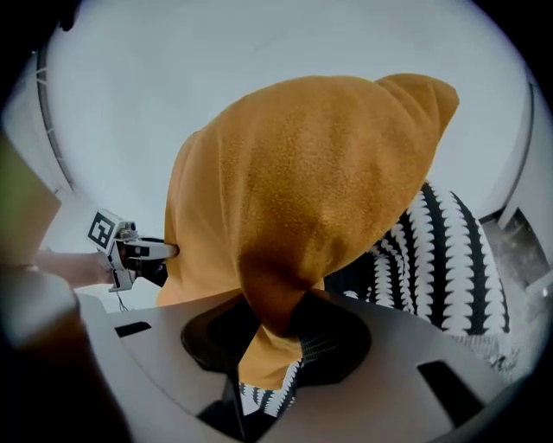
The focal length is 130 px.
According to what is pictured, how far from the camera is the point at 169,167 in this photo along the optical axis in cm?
41.7

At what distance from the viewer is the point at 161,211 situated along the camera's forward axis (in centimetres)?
70.5

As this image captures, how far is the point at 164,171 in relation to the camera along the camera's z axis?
1.443 feet

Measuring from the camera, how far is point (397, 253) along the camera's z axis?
0.819ft

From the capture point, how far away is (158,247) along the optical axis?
197mm

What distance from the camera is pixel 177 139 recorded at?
0.327 m
